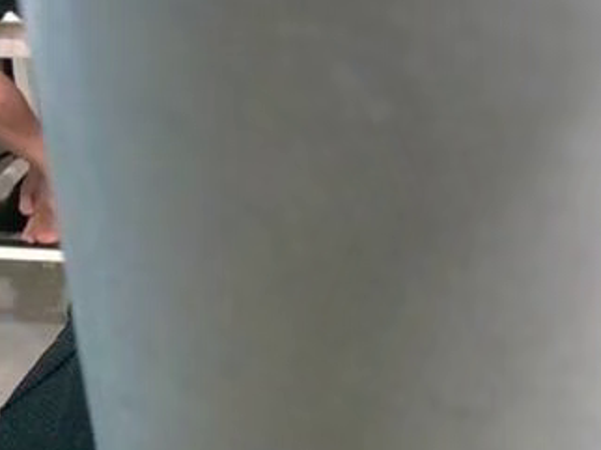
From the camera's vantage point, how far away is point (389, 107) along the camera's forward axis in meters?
0.042

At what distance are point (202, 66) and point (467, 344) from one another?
0.024 meters

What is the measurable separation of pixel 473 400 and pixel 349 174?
18 mm

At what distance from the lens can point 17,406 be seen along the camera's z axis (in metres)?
0.072

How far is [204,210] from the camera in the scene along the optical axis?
4.7cm

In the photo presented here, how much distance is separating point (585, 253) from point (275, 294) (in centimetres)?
1.9

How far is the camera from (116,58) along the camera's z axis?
1.76 inches

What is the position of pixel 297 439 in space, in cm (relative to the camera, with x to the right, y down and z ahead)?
(0.0, 1.5, 5.4)

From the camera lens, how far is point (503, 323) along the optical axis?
0.049 metres

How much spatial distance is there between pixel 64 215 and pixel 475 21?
3.3 cm

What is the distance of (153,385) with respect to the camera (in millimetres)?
55

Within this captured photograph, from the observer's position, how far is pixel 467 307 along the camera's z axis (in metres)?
0.048

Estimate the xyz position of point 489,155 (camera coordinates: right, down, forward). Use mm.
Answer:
(11, -4, 43)

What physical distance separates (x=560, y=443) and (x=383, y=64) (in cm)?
3.0

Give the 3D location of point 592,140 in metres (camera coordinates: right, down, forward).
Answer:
(0.017, -0.005, 0.043)

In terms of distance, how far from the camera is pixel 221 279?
0.049 m

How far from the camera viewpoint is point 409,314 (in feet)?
0.158
